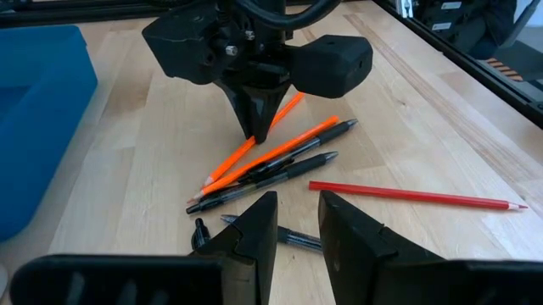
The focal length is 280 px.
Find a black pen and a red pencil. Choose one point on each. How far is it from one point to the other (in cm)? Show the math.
Black pen: at (306, 165), depth ≈ 24.5 cm
Red pencil: at (410, 195), depth ≈ 22.7 cm
Offset across the image ≈ 8.7 cm
Depth offset = 24.5 − 22.7 = 1.8 cm
Total distance = √(offset across the image² + depth offset²) = √(8.7² + 1.8²) = 8.9 cm
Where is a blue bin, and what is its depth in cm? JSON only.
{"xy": [47, 75], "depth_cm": 24.3}
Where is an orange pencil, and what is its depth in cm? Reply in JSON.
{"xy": [328, 123], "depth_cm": 28.7}
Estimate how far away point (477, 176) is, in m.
0.243
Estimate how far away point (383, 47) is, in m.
0.420
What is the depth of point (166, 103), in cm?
32.4
